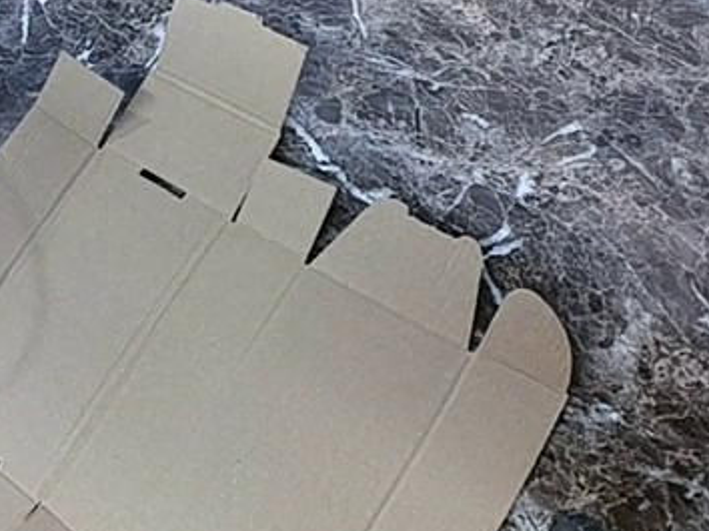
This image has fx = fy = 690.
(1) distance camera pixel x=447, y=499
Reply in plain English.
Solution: In this image, the depth of pixel x=447, y=499 is roughly 292mm.
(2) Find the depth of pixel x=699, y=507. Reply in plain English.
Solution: The picture puts pixel x=699, y=507 at a depth of 278mm.
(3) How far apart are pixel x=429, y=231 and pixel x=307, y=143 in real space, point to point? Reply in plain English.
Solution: The distance separating pixel x=429, y=231 and pixel x=307, y=143 is roughly 91mm.
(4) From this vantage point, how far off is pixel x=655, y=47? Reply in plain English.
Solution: Pixel x=655, y=47 sits 369mm from the camera.
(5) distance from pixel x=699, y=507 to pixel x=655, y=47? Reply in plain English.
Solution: A straight line from pixel x=699, y=507 to pixel x=655, y=47 would be 254mm long.
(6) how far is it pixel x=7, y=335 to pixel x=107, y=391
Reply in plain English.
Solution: Taking depth into account, pixel x=7, y=335 and pixel x=107, y=391 are 67mm apart.
